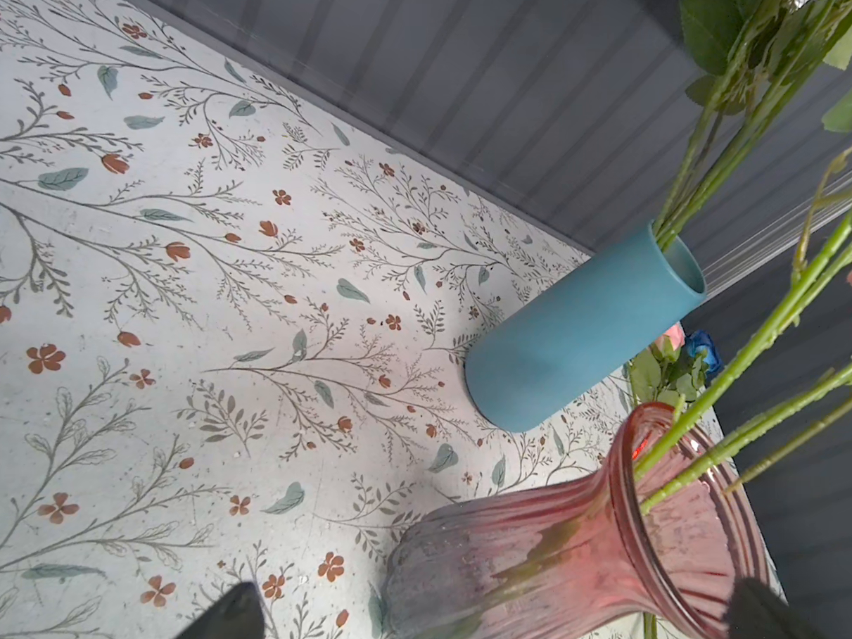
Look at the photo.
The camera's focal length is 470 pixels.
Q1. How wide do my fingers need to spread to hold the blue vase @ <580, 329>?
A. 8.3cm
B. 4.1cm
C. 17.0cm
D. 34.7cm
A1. A.

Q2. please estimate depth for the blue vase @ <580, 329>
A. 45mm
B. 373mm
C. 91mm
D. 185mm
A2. B.

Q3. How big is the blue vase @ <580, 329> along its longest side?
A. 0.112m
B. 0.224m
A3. B.

